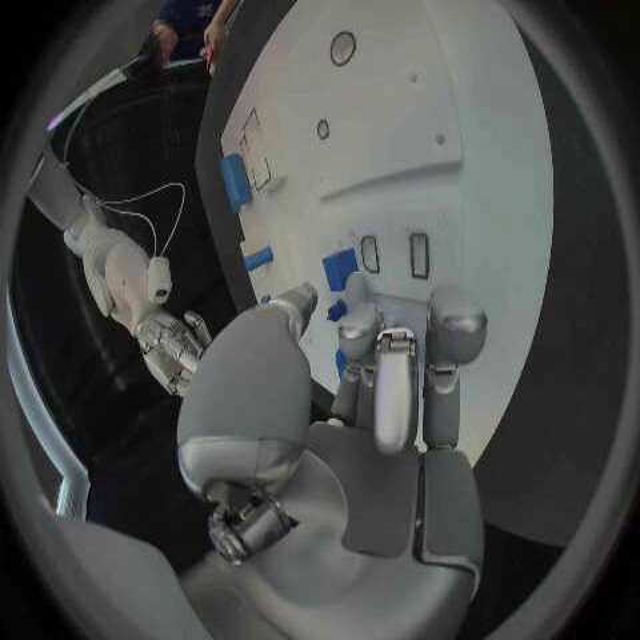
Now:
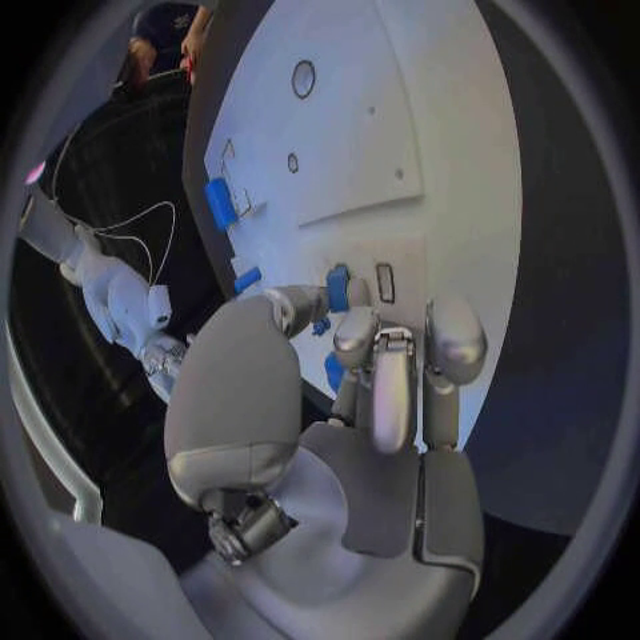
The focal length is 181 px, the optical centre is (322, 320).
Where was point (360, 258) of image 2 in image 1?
[391, 229]
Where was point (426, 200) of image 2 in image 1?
[464, 168]
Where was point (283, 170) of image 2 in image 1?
[311, 136]
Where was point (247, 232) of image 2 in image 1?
[261, 210]
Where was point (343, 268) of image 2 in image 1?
[371, 240]
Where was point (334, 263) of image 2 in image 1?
[360, 236]
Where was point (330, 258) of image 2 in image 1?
[355, 230]
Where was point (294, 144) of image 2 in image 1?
[326, 110]
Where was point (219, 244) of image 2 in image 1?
[228, 227]
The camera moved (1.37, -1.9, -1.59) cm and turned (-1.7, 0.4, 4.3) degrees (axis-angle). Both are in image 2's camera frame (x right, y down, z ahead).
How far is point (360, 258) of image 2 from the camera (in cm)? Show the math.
In image 1: (391, 229)
Lens distortion: too large to triangulate
Depth by eye ≈ 12.0 cm
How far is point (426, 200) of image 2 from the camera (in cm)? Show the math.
In image 1: (464, 168)
Lens distortion: too large to triangulate
Depth by eye ≈ 7.8 cm
